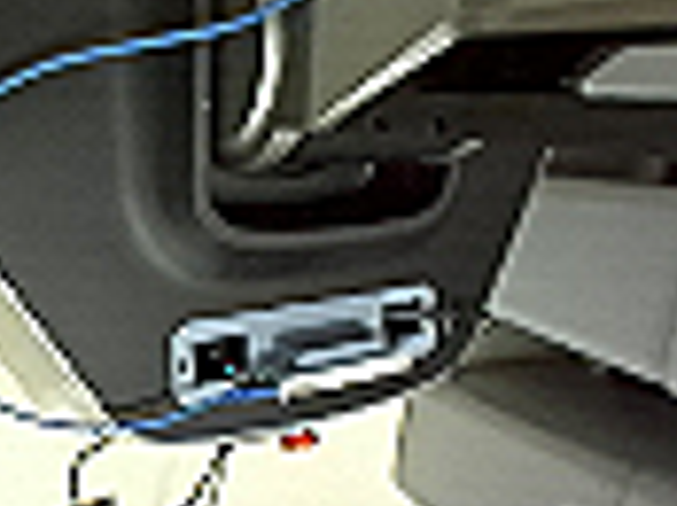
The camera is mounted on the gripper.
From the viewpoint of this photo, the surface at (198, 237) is forty-one centimetres away.
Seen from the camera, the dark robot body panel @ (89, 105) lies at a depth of thirty-seven centimetres.
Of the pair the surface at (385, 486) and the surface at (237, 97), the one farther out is the surface at (385, 486).
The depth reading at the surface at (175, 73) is thirty-eight centimetres.
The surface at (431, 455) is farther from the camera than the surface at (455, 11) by seventy-seven centimetres.
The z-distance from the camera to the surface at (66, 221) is thirty-seven centimetres.
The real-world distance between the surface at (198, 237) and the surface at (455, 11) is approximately nineteen centimetres.
